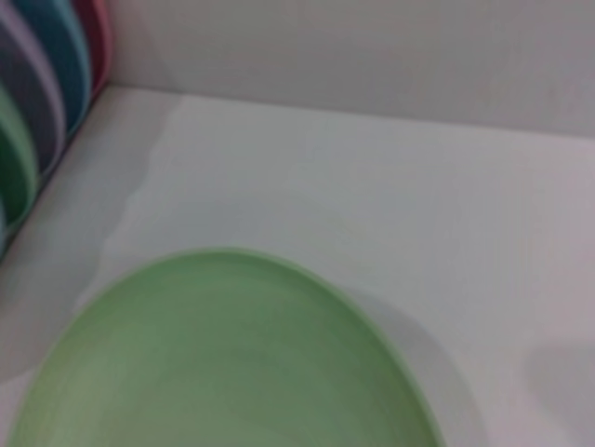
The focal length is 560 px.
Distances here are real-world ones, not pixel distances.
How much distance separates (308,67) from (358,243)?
12.4 cm

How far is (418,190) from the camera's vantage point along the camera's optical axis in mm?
347

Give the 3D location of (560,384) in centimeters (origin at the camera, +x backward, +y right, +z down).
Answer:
(-27.0, 12.1, 7.5)

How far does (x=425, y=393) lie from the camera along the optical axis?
275 mm

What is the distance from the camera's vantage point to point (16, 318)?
33.5cm

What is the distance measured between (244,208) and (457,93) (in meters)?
0.153

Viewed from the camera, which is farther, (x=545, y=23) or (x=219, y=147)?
(x=219, y=147)

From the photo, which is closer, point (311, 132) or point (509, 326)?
point (509, 326)

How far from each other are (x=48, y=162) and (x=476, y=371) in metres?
0.279

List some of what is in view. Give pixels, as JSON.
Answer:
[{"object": "plate", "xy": [223, 364]}]

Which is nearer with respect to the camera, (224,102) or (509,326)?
(509,326)

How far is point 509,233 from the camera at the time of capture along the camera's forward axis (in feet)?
1.051

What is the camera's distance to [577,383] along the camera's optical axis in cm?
26.9

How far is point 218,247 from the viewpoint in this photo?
0.345 metres

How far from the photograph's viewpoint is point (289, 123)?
39.5 centimetres

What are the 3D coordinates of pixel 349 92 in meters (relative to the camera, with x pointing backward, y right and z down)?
(-0.378, 0.030, -0.088)

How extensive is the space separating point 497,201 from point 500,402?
0.119 m

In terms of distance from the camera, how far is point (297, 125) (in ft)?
1.288
